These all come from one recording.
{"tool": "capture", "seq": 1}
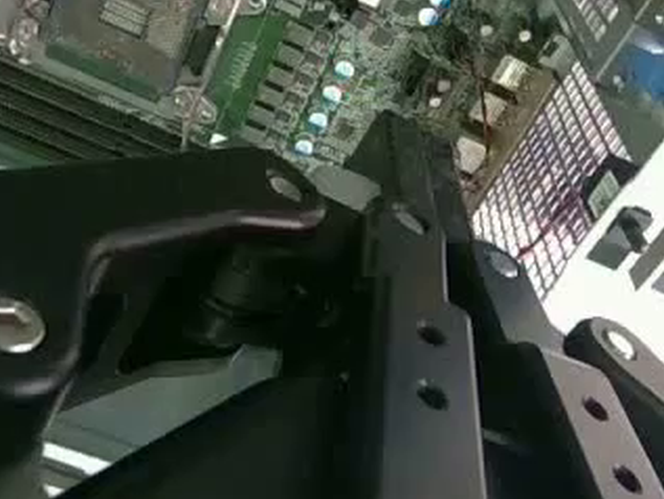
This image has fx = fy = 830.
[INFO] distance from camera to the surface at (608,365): 4 inches
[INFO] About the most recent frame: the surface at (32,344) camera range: 3 inches
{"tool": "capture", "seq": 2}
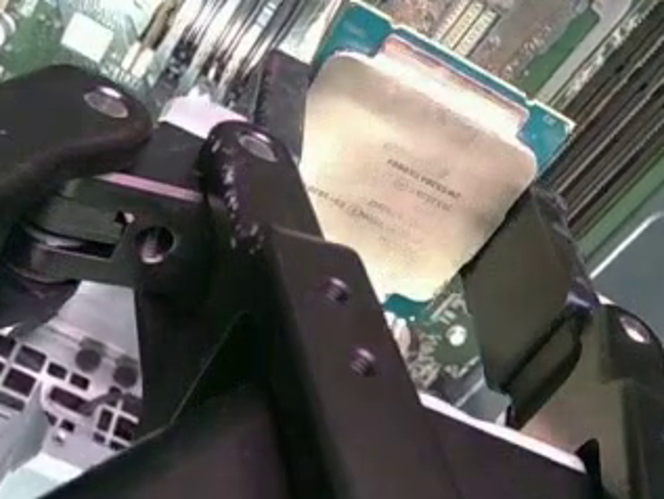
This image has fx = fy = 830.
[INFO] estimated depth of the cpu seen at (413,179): 6 inches
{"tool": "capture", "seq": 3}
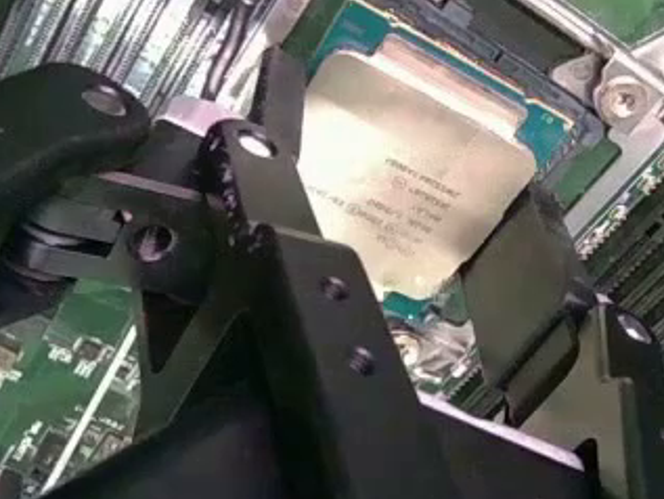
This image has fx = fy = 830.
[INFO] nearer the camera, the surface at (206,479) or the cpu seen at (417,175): The surface at (206,479)
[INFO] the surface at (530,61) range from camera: 6 inches
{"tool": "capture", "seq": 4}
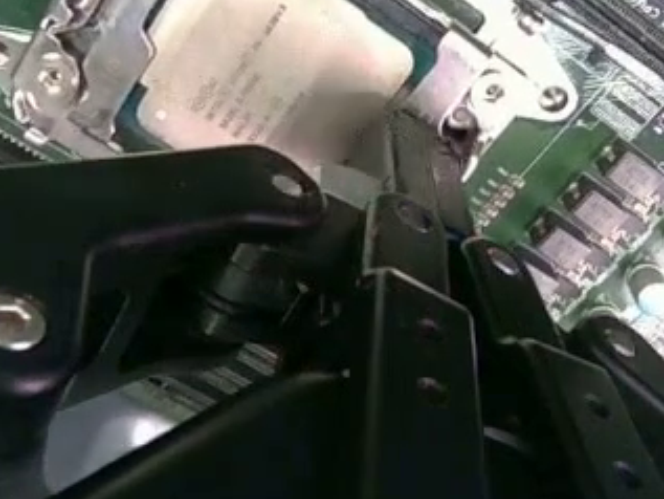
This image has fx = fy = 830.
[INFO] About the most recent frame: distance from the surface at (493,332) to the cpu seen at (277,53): 3 inches
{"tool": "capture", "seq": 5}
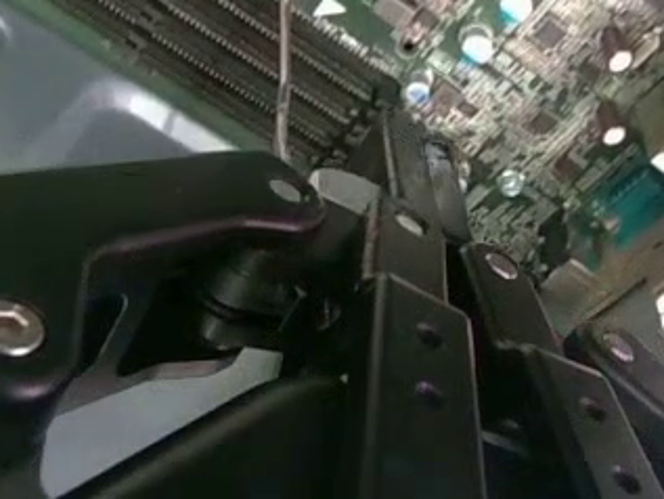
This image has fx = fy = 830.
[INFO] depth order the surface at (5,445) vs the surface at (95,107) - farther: The surface at (95,107)
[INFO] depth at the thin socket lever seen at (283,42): 9 inches
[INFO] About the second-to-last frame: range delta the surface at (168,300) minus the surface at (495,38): -2 inches
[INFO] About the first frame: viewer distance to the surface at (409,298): 4 inches
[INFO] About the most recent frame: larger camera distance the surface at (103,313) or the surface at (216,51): The surface at (216,51)
